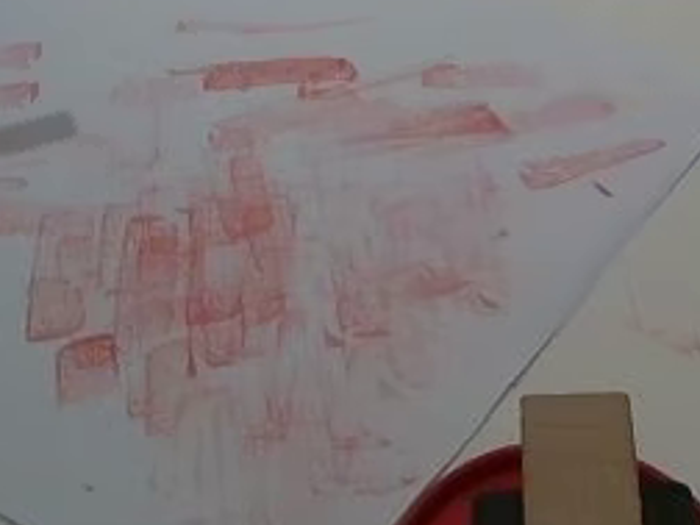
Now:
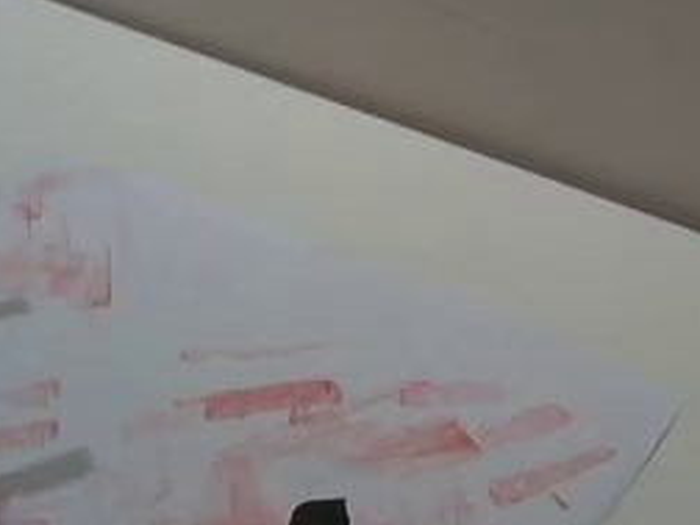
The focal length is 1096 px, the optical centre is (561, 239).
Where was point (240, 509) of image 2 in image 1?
[240, 180]
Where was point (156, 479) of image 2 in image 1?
[147, 145]
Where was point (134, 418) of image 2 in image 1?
[124, 84]
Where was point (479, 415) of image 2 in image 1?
[510, 99]
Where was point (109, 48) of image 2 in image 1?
out of view
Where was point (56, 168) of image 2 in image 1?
out of view
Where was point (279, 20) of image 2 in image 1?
out of view
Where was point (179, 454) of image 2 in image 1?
[173, 121]
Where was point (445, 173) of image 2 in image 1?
out of view
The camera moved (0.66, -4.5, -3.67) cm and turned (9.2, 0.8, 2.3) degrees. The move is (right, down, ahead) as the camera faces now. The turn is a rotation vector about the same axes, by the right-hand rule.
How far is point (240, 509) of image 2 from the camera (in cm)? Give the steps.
Same point in image 1: (240, 180)
Lens distortion: small
Corrected for the turn = (240, 180) rotated by (-9.2, -0.8, -2.3) degrees = (223, 370)
Disparity in y = 370 − 509 = -139 px
Pixels from centre = 370 − 239 = 131 px
Depth = (focal length × move down − pixels from centre × move ahead) ÷ disparity = (1096 × (-4.5) − 131 × (-3.67)) ÷ (-139) = (-4932 − (-480.77)) ÷ (-139) = -4451.23 ÷ (-139) = 32.0 cm
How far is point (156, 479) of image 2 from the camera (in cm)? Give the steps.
Same point in image 1: (147, 145)
Lens distortion: small
Corrected for the turn = (147, 145) rotated by (-9.2, -0.8, -2.3) degrees = (129, 338)
Disparity in y = 338 − 479 = -141 px
Pixels from centre = 338 − 239 = 99 px
Depth = (focal length × move down − pixels from centre × move ahead) ÷ disparity = (1096 × (-4.5) − 99 × (-3.67)) ÷ (-141) = (-4932 − (-363.33)) ÷ (-141) = -4568.67 ÷ (-141) = 32.4 cm
